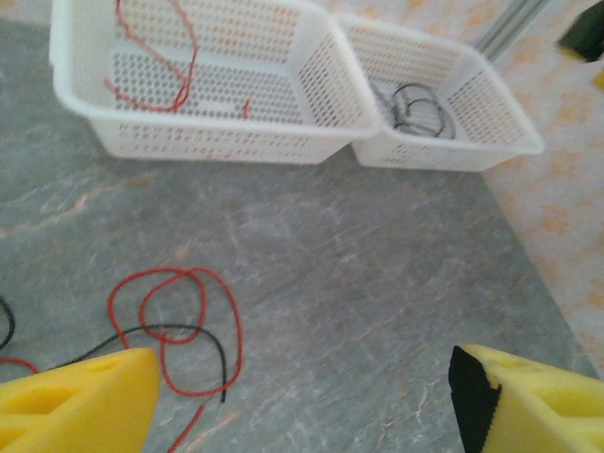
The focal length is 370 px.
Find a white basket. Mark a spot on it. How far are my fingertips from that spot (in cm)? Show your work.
Where the fingertips would meet: pixel (302, 364), depth ≈ 9.4 cm
White basket: pixel (279, 56), depth ≈ 59.0 cm
Ahead = object depth - fingertip depth = 59.0 - 9.4 = 49.6 cm
Right of the fingertips ≈ -2.9 cm
Down from the fingertips ≈ -30.8 cm
Distance = sqrt(ahead^2 + right^2 + down^2) = sqrt(49.6^2 + (-2.9)^2 + (-30.8)^2) = 58.5 cm
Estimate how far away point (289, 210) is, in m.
0.476
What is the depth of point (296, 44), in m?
0.577
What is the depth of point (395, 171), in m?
0.598
